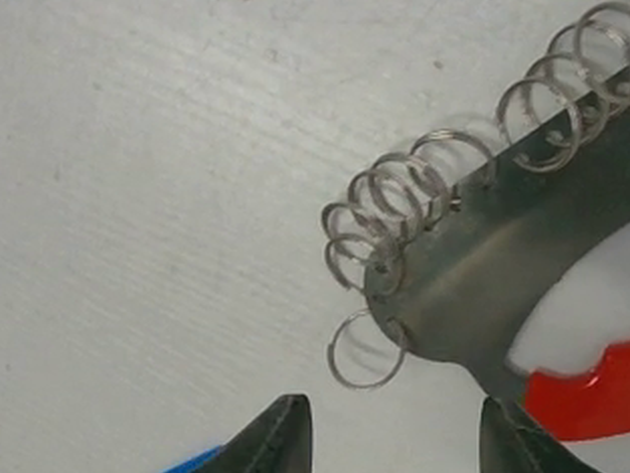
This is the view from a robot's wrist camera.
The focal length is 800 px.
[INFO] pixel (584, 216) distance from lens: 20 cm
[INFO] pixel (373, 101) ↔ pixel (401, 463) distance: 11 cm
[INFO] distance from camera to pixel (401, 463): 24 cm
